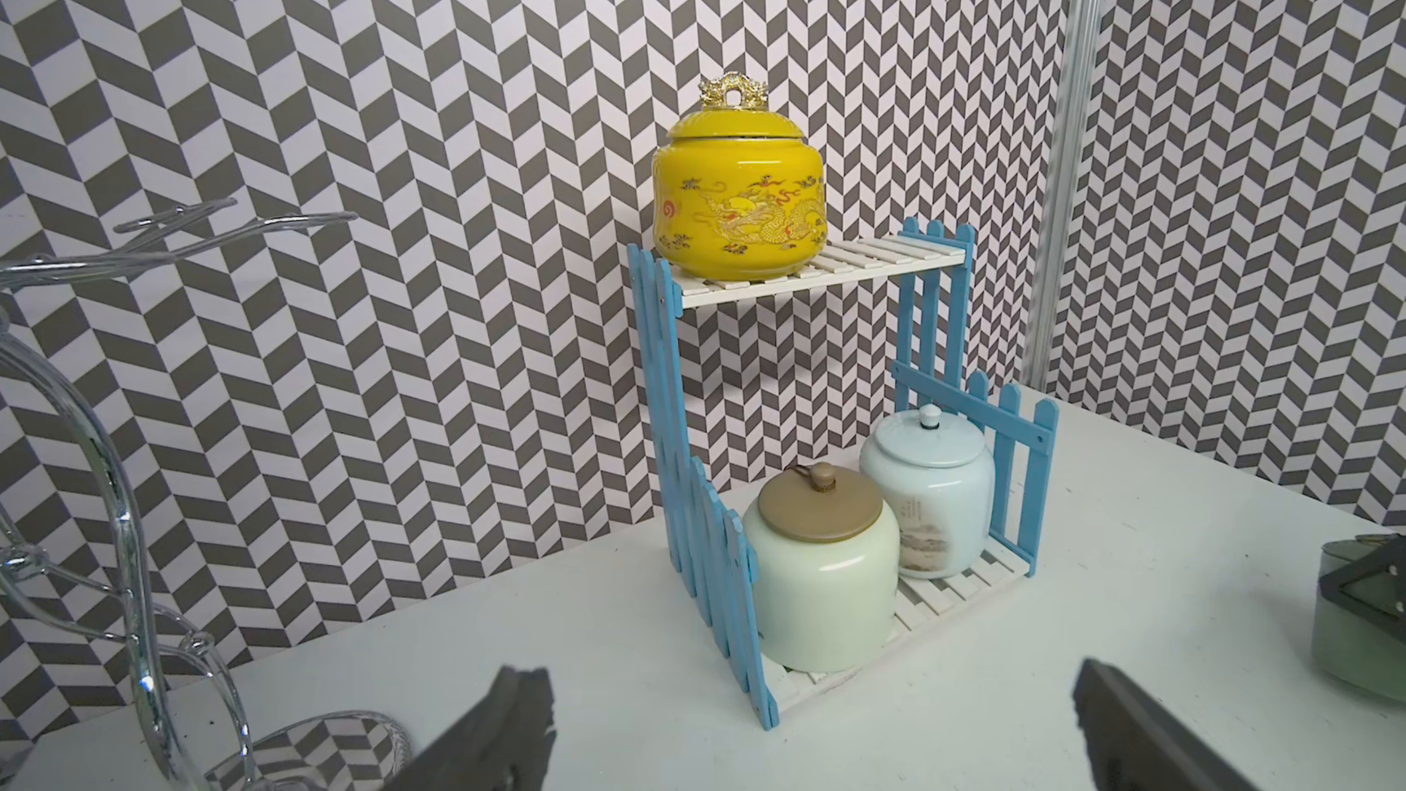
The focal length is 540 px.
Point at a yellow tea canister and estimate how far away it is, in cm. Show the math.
Position in the image: (740, 209)
Endpoints: (652, 182), (824, 172)
Size in the image = sqrt((824 - 652)**2 + (182 - 172)**2) = 172 px
Real size ~ 12.6 cm
Depth = focal length * real size / size in the image = 540 * 12.6 / 172 = 39.6 cm
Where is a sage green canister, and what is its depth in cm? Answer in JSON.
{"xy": [1388, 649], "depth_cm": 36.4}
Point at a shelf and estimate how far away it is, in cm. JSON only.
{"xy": [879, 254], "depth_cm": 49.5}
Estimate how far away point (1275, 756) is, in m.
0.368
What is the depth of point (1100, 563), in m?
0.543
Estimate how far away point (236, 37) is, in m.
0.371
